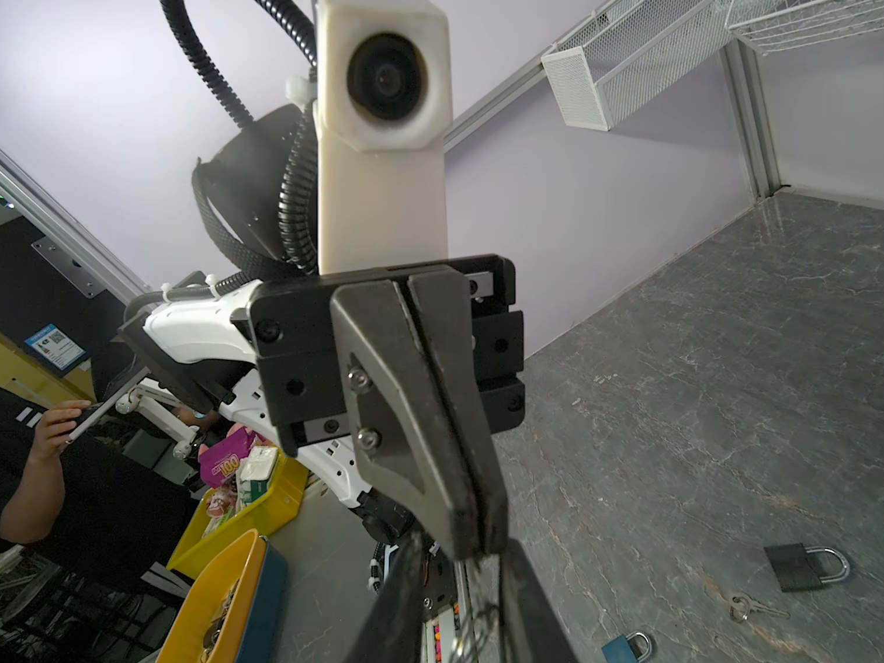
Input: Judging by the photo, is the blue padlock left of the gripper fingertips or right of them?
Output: right
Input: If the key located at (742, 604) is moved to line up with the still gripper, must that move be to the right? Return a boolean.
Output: false
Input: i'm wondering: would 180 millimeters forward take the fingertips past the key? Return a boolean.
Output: true
